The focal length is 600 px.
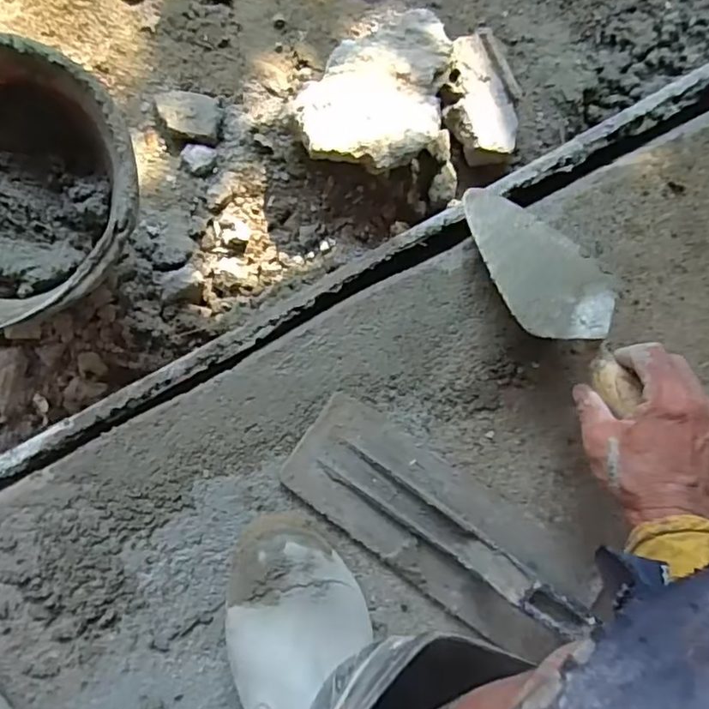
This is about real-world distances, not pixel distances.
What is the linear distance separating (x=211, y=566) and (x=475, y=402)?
257 mm

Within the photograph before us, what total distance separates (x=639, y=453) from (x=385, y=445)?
0.597ft

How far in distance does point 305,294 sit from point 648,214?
313 mm

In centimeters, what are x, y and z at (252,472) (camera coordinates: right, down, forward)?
(-8.3, 9.5, 47.9)

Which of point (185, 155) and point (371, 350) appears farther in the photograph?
point (185, 155)

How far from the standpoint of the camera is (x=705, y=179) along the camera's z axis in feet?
1.815

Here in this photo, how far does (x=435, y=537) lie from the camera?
0.503m

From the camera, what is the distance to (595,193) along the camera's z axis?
53.2 centimetres

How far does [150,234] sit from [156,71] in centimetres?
19.0

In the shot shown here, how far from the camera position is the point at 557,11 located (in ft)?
2.549

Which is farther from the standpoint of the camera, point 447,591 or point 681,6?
point 681,6

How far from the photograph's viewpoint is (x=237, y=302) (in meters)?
0.668

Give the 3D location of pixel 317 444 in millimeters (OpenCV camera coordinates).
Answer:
(-30, 72, 482)

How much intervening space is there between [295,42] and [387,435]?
49.1 cm

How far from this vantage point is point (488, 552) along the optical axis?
0.505 m

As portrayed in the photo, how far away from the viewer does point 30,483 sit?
444 millimetres

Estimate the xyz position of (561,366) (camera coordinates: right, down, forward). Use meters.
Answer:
(0.179, 0.010, 0.535)

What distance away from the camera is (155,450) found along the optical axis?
1.506ft

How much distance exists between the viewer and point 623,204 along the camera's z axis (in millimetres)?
539

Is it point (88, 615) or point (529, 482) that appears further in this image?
point (529, 482)

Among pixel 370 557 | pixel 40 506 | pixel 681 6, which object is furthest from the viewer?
pixel 681 6

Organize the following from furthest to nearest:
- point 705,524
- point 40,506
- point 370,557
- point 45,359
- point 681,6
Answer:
point 681,6
point 45,359
point 370,557
point 40,506
point 705,524

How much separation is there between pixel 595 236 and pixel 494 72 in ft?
0.972
